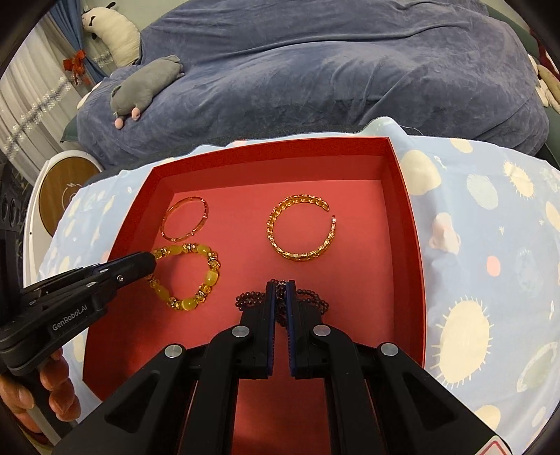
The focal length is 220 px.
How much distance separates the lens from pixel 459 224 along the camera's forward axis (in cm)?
14.3

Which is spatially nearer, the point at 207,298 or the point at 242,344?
the point at 242,344

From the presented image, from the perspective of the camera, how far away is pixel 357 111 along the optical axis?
1.797 ft

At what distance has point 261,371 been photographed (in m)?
0.064

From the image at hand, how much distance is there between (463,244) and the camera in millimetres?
135

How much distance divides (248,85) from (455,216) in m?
0.659

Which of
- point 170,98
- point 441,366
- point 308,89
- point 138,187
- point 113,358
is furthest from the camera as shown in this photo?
point 170,98

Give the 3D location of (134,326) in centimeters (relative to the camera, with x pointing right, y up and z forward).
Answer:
(-14.5, -9.0, 16.6)

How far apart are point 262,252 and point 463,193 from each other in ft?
0.674

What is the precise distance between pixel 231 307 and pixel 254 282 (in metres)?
0.027

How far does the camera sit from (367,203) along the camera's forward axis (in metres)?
0.173

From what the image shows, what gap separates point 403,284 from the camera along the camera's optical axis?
0.116 metres

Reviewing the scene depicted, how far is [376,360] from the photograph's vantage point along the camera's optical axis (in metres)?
0.064

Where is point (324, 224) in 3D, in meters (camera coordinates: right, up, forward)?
(0.035, 0.009, 0.173)

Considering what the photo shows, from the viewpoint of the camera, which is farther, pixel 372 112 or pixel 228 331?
pixel 372 112

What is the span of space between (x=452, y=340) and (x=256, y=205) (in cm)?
19.6

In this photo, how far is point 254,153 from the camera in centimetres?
18.0

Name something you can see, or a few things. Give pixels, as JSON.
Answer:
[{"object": "dark bead bracelet", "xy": [315, 301]}, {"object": "yellow bead bracelet", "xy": [187, 277]}]
